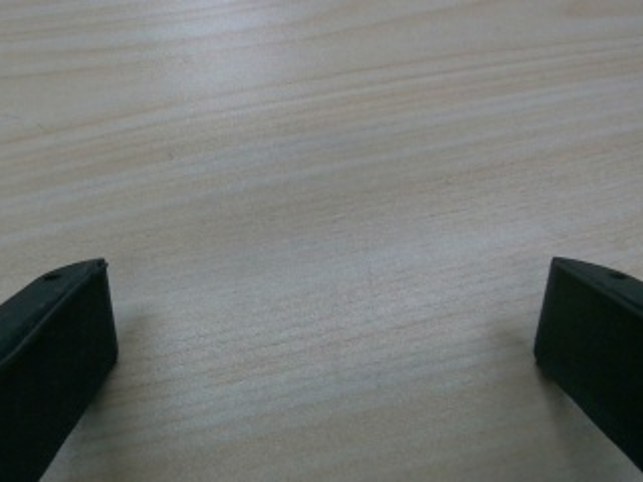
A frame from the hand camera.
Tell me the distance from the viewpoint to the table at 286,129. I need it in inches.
5.3
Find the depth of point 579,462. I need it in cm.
9.7
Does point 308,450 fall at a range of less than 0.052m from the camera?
Nope
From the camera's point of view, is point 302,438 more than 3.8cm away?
Yep
